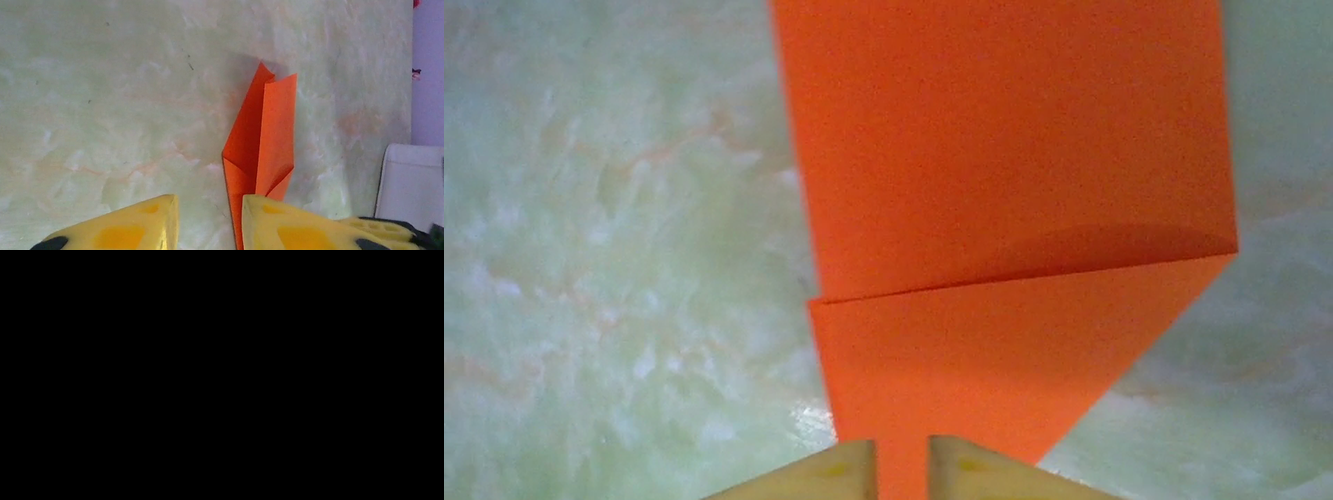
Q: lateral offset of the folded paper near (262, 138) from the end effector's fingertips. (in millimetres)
Right: 45 millimeters
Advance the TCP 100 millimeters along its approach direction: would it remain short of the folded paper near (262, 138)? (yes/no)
Yes
